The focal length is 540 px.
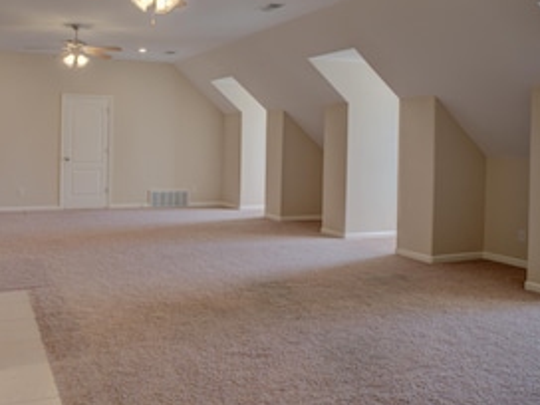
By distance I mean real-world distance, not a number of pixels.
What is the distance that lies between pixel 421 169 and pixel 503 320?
91.3 inches

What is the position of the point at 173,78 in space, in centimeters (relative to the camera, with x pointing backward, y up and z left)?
(-978, 234, 184)

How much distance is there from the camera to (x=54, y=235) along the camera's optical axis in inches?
271

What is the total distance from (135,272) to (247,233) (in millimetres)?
2694

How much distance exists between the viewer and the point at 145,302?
4335 mm

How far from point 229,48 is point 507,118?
374 cm

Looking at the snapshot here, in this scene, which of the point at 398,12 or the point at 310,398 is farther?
the point at 398,12

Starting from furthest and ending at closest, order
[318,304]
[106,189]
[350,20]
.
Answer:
[106,189] > [350,20] > [318,304]

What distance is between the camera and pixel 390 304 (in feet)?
15.6

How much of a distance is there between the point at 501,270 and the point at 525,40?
2.57 m

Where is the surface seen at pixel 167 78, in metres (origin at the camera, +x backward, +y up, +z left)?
(-9.72, 2.33, 1.94)

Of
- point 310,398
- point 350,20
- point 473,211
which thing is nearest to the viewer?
point 310,398

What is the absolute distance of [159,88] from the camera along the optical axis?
380 inches

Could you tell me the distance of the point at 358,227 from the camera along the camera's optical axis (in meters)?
7.72

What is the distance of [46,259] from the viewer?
560 cm

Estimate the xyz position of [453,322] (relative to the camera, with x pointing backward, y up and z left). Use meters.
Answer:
(-4.42, -0.85, -1.29)

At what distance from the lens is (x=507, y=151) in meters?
6.45

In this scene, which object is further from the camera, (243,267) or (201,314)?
(243,267)

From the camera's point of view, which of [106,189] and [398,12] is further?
[106,189]

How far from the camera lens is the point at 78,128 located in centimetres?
899

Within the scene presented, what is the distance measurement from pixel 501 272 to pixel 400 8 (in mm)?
2942

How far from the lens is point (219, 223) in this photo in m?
8.49

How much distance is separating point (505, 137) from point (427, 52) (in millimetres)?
1408
